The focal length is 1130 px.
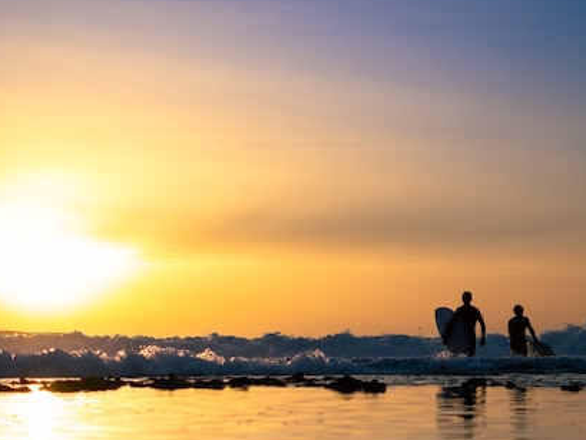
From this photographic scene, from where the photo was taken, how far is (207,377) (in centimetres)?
3891

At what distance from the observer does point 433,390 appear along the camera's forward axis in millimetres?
27779

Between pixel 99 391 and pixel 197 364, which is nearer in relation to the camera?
pixel 99 391

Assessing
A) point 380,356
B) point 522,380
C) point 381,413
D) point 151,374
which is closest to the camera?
point 381,413

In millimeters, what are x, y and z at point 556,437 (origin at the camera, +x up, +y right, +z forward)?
(-3004, 3634, 15839)

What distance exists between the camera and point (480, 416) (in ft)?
62.9

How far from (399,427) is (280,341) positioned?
5339cm

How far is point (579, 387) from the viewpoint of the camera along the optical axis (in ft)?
92.5

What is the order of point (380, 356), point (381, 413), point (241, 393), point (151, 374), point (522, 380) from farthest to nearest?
point (380, 356) > point (151, 374) > point (522, 380) > point (241, 393) > point (381, 413)

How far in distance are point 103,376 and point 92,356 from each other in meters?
1.81

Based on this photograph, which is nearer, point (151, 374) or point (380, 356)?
point (151, 374)

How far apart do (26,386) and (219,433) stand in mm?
13946

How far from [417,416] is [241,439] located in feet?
15.4

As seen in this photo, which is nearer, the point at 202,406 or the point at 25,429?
the point at 25,429

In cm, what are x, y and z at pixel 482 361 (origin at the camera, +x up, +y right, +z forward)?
(-521, 694, 4202)

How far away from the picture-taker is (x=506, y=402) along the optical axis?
2300cm

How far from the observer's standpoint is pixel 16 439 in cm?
1560

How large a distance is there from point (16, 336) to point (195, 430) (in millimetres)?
51877

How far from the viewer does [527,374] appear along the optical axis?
3858 cm

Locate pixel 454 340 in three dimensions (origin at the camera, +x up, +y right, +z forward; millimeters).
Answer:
(-4359, 5858, 41363)

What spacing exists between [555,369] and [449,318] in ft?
14.3

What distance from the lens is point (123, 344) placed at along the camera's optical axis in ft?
197

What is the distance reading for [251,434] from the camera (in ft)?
54.1
